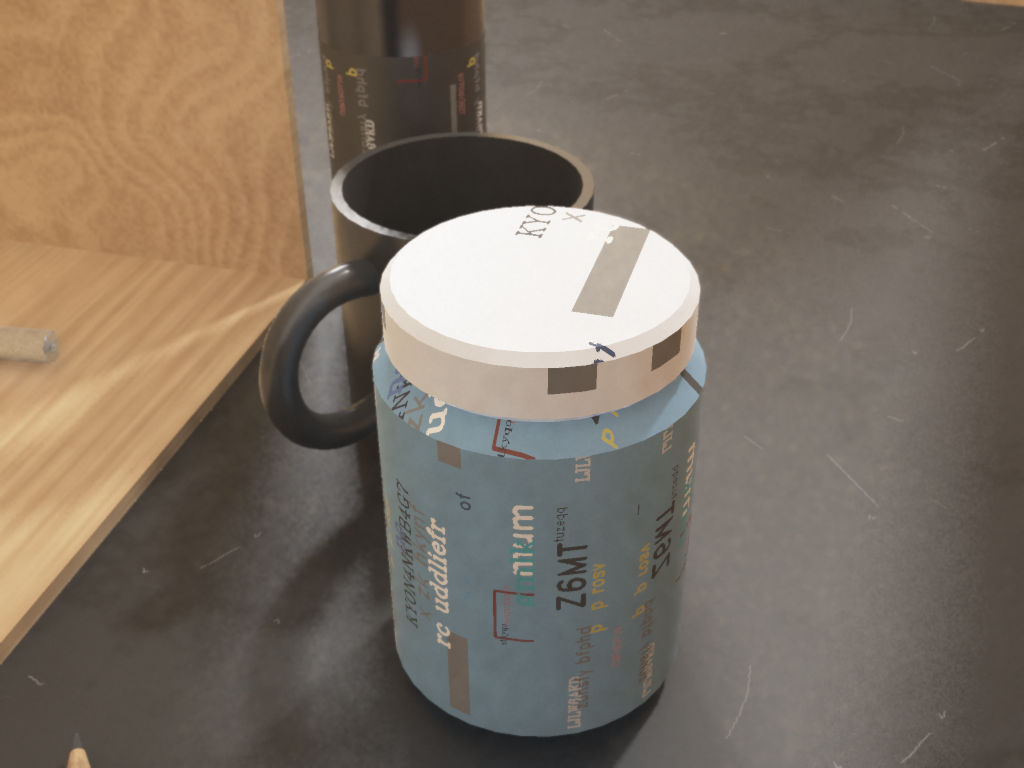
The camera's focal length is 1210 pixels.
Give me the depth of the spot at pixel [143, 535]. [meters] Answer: In camera coordinates, the spot at pixel [143, 535] has a depth of 0.324 m.
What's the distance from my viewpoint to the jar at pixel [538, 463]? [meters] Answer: The jar at pixel [538, 463] is at a depth of 0.219 m.
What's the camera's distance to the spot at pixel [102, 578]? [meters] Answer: The spot at pixel [102, 578] sits 0.310 m from the camera.
